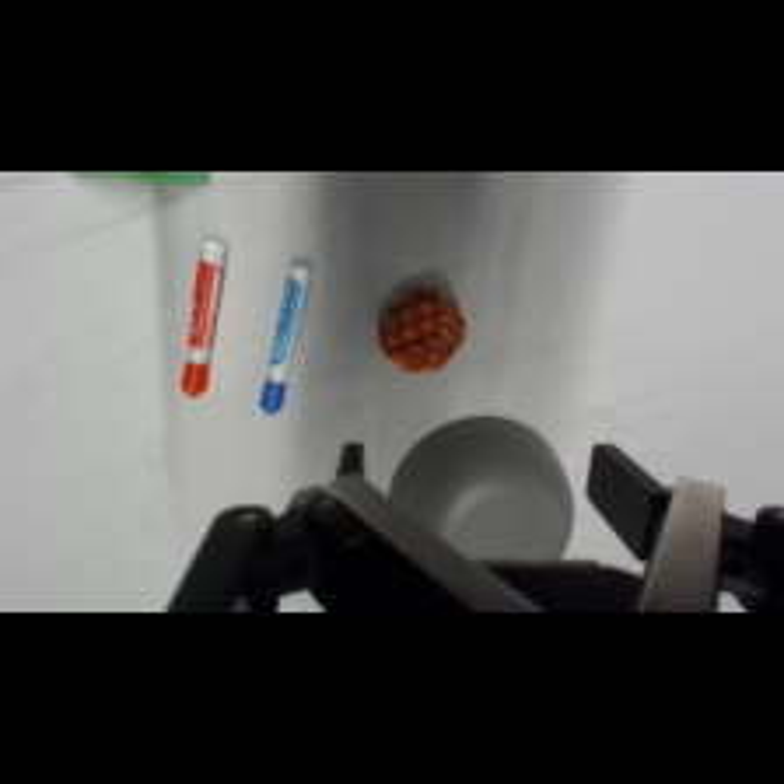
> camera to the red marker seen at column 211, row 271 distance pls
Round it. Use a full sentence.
The camera is separated from the red marker seen at column 211, row 271 by 12 in.
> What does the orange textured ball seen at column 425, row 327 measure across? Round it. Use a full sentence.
A gripper closing on the orange textured ball seen at column 425, row 327 needs an opening of about 2 in.
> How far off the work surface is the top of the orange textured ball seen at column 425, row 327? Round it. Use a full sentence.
The top of the orange textured ball seen at column 425, row 327 is 2 in above the work surface.
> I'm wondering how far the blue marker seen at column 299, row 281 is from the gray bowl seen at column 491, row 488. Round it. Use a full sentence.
Going straight from the gray bowl seen at column 491, row 488 to the blue marker seen at column 299, row 281 covers 9 in.
